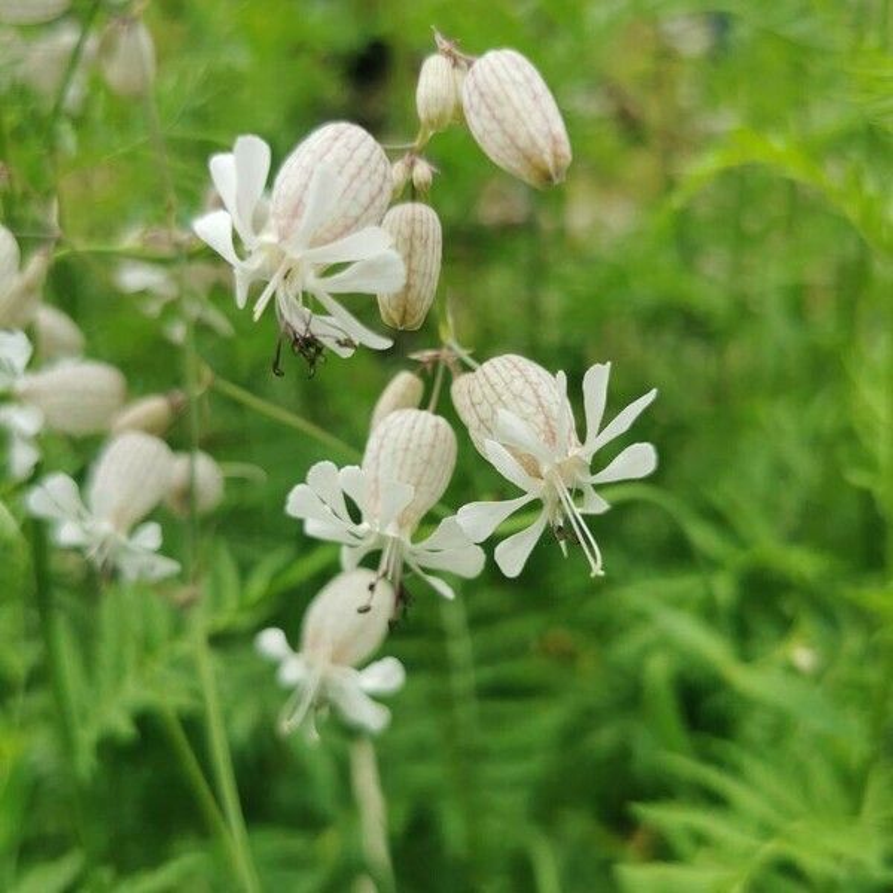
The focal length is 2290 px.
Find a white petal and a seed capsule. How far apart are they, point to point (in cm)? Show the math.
White petal: at (249, 182), depth ≈ 22.0 cm
Seed capsule: at (515, 118), depth ≈ 22.5 cm
Offset across the image ≈ 2.7 cm
Depth offset = 22.5 - 22.0 = 0.5 cm
Distance = √(offset across the image² + depth offset²) = √(2.7² + 0.5²) = 2.7 cm
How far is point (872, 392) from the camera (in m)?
0.306
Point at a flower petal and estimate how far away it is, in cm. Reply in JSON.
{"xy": [368, 276], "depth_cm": 21.7}
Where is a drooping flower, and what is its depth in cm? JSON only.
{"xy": [307, 232], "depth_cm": 22.3}
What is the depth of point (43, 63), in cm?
29.4
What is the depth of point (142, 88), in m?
0.281
